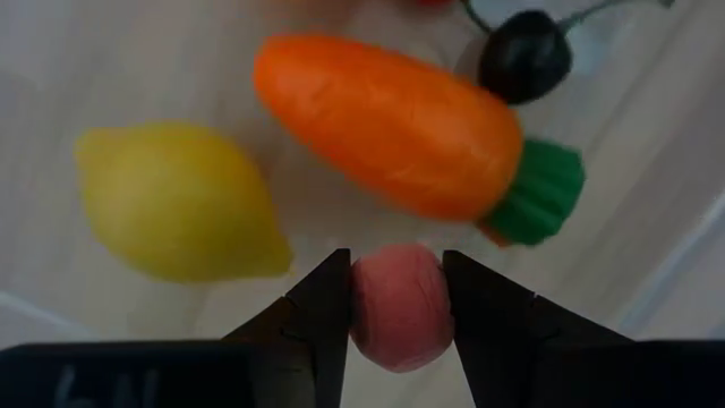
Not the length, the width: how wide is the pink-red fruit? Report lengths in cm. Just the number.

2.4

Let me know the depth of the pink-red fruit. Report lengths in cm. Just the number.

8.8

Estimate how far from the lens the dark berry is. Report lengths in cm. Just the number.

9.1

How far from the camera would you say the yellow lemon is? Report lengths in cm. Just the number.

8.3

What distance is the orange carrot from the camera at? Report lengths in cm. Just the number.

7.8

